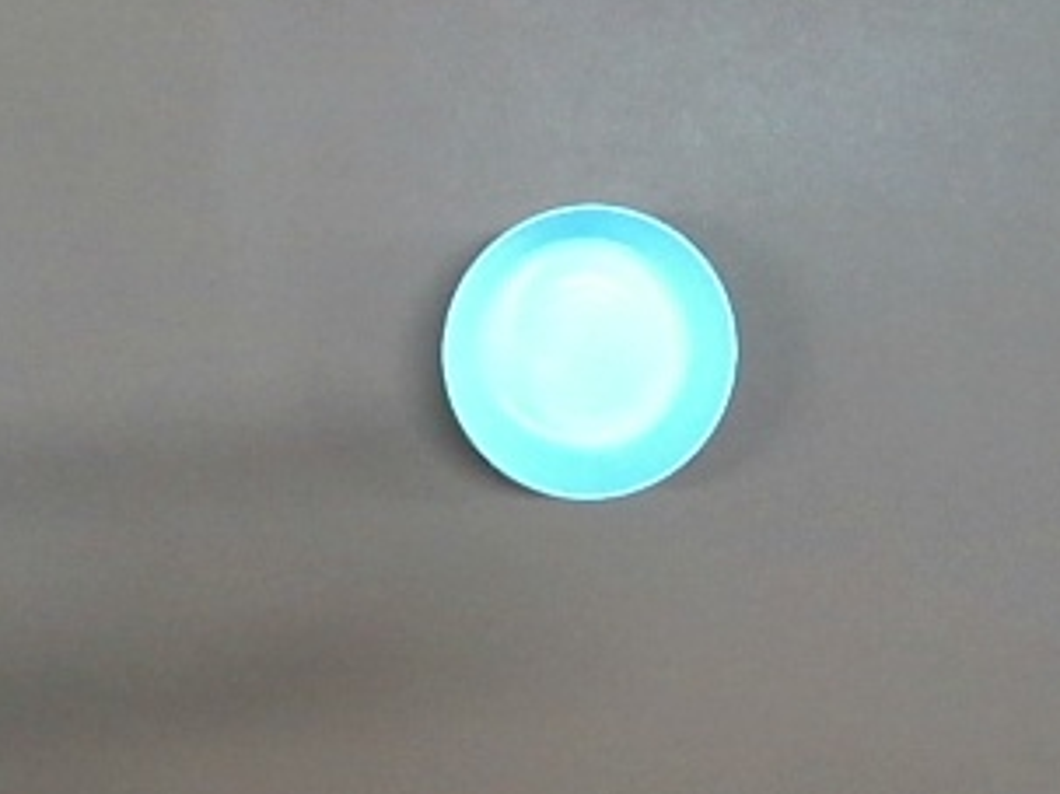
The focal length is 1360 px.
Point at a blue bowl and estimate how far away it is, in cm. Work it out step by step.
Location: (585, 334)
Edges: (442, 351), (736, 351)
Apparent size = 736 - 442 = 294 px
Real size ≈ 12.4 cm
Depth = focal length * real size / apparent size = 1360 * 12.4 / 294 = 57.4 cm
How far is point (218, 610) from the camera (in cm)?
62.2
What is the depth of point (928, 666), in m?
0.626
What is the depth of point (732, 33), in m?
0.570
